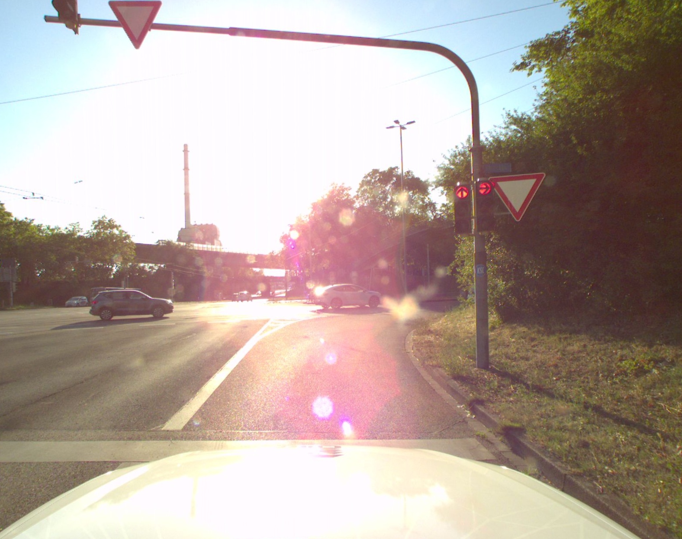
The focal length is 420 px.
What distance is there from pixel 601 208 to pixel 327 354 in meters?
6.02

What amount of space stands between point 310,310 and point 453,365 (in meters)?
19.5

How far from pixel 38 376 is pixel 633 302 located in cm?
1049

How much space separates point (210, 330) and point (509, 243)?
10.3 metres

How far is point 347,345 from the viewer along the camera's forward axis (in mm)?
10720

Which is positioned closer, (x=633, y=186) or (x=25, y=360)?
(x=633, y=186)

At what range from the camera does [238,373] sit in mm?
7222

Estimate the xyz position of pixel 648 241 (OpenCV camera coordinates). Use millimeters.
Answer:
(5571, -483, 8346)

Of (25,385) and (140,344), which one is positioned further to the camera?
(140,344)

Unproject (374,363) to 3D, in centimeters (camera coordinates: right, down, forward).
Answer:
(62, 186, 845)

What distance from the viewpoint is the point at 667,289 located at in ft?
23.4

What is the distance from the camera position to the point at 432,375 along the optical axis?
23.9 feet

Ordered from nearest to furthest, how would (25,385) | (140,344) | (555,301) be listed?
(25,385), (555,301), (140,344)

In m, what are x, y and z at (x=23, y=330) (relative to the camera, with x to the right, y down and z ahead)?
(-13.72, 2.56, 16.68)

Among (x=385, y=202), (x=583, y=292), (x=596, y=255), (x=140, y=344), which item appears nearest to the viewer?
(x=596, y=255)

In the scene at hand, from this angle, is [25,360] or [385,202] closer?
[25,360]

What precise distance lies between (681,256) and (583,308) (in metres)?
2.43

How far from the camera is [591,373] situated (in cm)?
615

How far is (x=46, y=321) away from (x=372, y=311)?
59.0 ft

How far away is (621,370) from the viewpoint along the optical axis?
5966 millimetres

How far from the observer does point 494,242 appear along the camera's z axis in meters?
11.1

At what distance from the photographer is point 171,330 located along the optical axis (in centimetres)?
1507

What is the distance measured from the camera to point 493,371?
22.2 ft
